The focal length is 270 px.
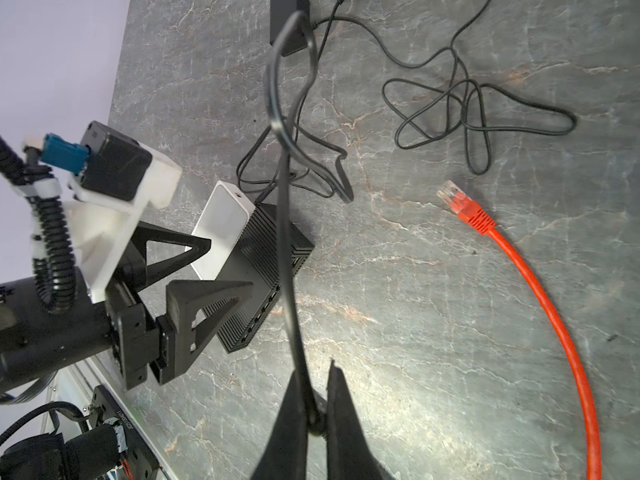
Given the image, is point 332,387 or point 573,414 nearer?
point 332,387

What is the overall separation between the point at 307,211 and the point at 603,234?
0.705ft

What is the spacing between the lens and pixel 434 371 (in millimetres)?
213

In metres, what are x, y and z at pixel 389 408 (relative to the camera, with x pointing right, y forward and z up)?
(0.057, 0.229, -0.130)

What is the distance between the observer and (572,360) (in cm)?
17.0

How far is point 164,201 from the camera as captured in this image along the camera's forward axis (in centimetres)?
16.9

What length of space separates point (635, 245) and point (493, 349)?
0.098 metres

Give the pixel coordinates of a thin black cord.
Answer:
(285, 232)

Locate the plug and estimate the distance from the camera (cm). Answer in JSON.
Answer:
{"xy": [315, 426], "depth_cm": 7.1}

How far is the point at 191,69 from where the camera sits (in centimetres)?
37.8

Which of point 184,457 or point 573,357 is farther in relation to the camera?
point 184,457

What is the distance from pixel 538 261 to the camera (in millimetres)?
183

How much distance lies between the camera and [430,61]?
8.39 inches

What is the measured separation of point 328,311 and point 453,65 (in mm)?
219

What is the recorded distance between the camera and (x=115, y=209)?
0.151 m

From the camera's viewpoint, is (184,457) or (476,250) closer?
(476,250)

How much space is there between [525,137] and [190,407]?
44.9 centimetres

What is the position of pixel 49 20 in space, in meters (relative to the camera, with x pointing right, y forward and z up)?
(-0.462, 0.437, 0.350)

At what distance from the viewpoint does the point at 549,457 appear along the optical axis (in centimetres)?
17.9
